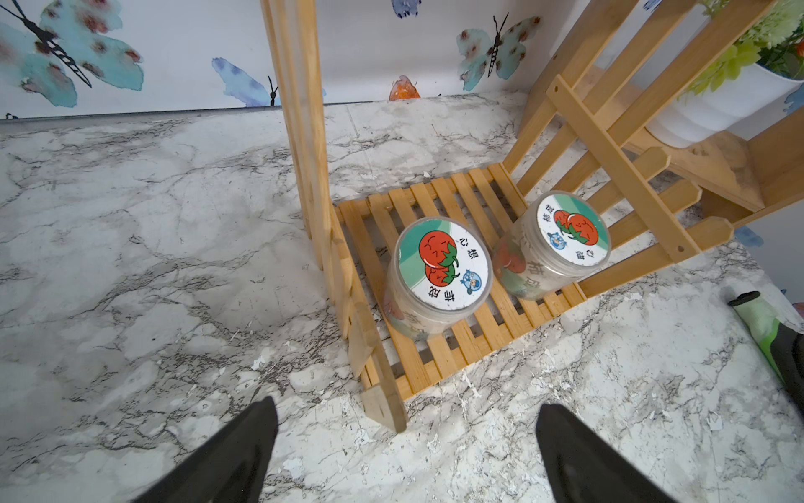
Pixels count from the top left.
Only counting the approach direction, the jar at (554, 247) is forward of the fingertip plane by 16.7 cm.
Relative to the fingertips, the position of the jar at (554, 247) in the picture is higher.
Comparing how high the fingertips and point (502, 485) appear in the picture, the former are higher.
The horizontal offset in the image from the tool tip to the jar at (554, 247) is 13.3 cm right.
